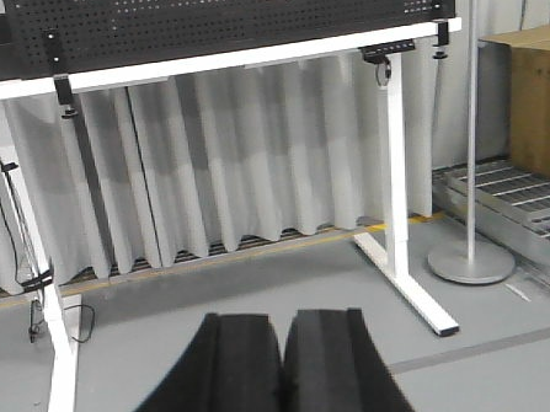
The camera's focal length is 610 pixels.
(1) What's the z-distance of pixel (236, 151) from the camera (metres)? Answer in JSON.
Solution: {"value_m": 2.163}
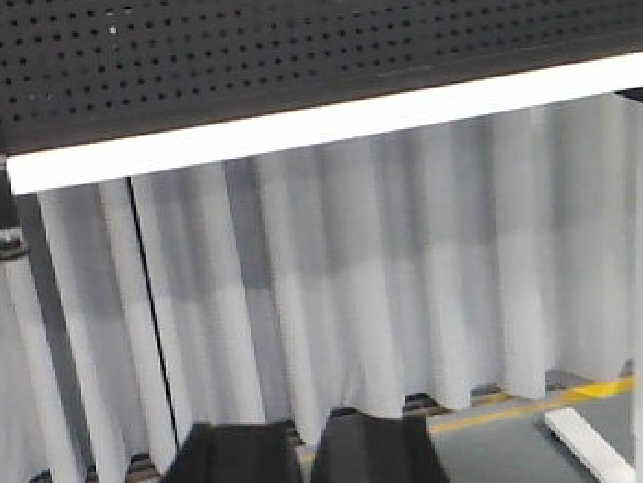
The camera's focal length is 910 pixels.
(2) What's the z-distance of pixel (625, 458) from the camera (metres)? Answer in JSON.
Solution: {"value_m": 1.700}
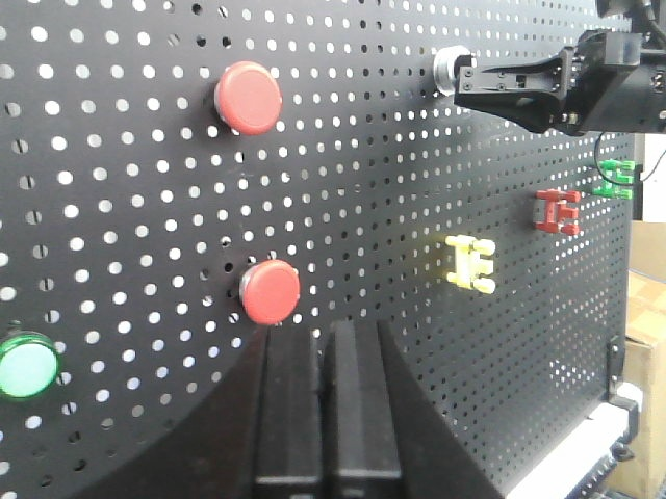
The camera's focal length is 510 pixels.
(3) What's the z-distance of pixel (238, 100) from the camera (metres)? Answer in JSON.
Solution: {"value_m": 0.268}
